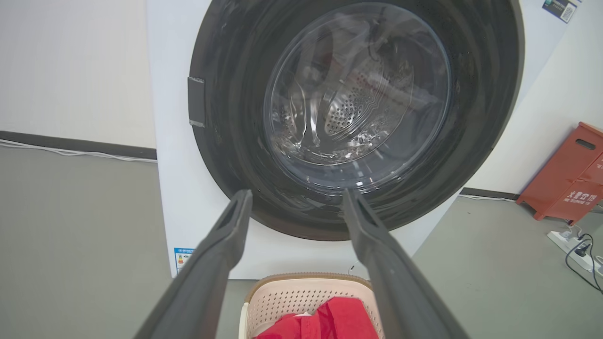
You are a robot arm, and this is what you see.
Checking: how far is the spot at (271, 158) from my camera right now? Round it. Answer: 37 centimeters from the camera.
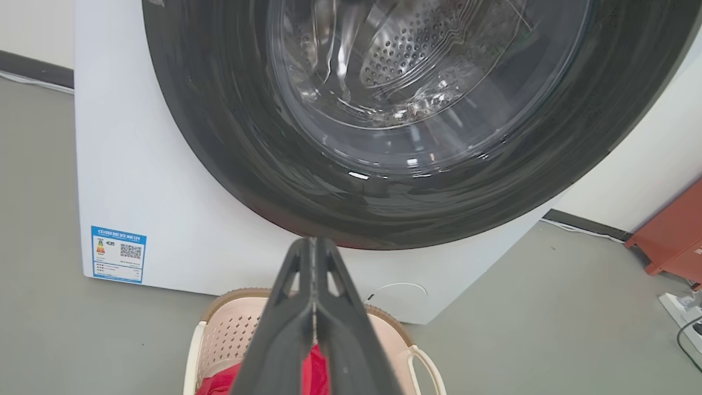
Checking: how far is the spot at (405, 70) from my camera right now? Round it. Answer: 38 centimeters from the camera.
